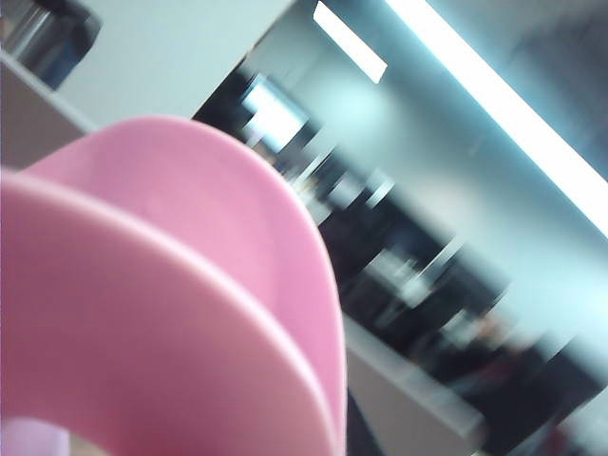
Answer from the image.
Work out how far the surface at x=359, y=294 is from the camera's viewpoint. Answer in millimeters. 3384 mm
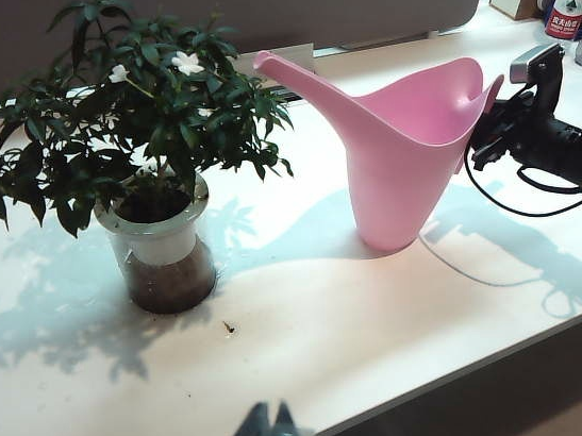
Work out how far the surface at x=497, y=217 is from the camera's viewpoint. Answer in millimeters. 682 mm
